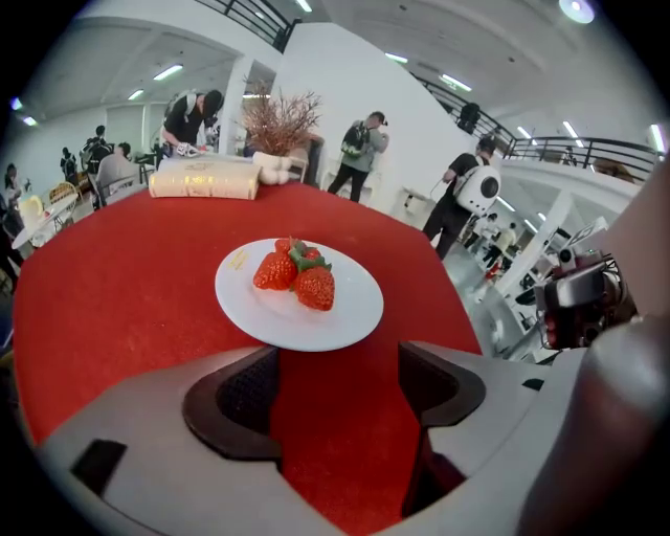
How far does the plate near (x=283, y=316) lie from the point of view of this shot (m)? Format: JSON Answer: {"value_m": 0.11}
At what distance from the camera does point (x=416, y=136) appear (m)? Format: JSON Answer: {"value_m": 2.09}
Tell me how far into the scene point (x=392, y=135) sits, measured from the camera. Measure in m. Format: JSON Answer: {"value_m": 2.17}
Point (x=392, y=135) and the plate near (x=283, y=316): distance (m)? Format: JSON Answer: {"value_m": 3.19}
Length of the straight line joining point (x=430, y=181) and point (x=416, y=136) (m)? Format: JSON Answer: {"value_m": 0.83}
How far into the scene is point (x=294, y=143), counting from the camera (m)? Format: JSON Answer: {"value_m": 0.35}
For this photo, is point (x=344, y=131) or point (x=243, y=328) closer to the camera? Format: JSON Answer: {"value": "point (x=243, y=328)"}
